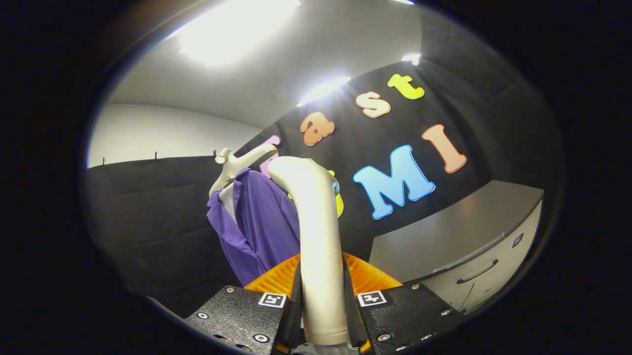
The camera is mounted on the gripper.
Operator: How do pixel (345,179) and pixel (302,197) compare, which is closer to the camera? Return JSON.
Robot: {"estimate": "pixel (302,197)"}
Operator: In this picture, how far from the camera is pixel (452,207), in mm? No need to be exact. Return JSON.
Robot: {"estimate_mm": 434}
Operator: depth from camera for pixel (434,89)
[mm] No need to be exact. Return JSON.
Robot: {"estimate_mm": 647}
Operator: which of pixel (255,78) and pixel (202,93) does the camera see from farther away
Return JSON.
Robot: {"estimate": "pixel (255,78)"}
Operator: How far from the camera would you say pixel (428,132) is, in mm? No need to be exact. Return JSON.
Robot: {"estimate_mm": 687}
Operator: Between pixel (345,179) and pixel (434,89), how far is it, in mm? No need to be exact. Return JSON.
Robot: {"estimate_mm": 897}
Operator: I'm wondering how far pixel (302,197) is from pixel (428,132). [mm] No need to be exact. Return JSON.
Robot: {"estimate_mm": 870}
